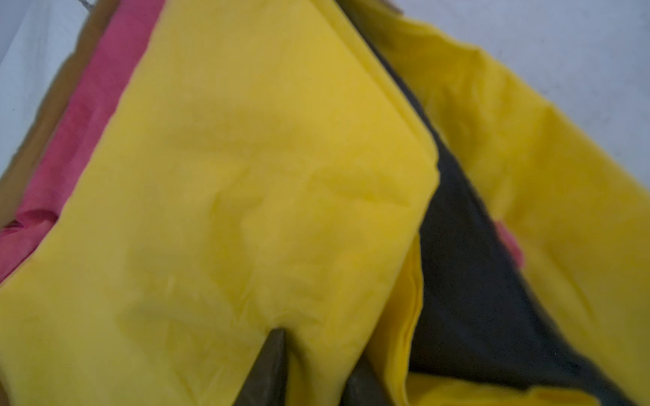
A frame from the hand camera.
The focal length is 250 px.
How far does pixel <194, 257> lie from the point of view of this shot?

9 centimeters

What's the depth of pixel <139, 223> in this frame?

9 centimeters

How far from the camera would you say pixel <247, 179> is?

8 centimeters

Guess how far pixel <226, 126> is from the lens.

8 centimeters

Kindly provide the distance between pixel <160, 368> and pixel <97, 17>.

11 centimeters

Estimate the camera's range to pixel <222, 330>.

8 centimeters

From where the camera stands, is pixel <97, 17> or pixel <160, 368> closer?

pixel <97, 17>

I want to know how far pixel <139, 223> is from pixel <247, 179>.

5 centimeters

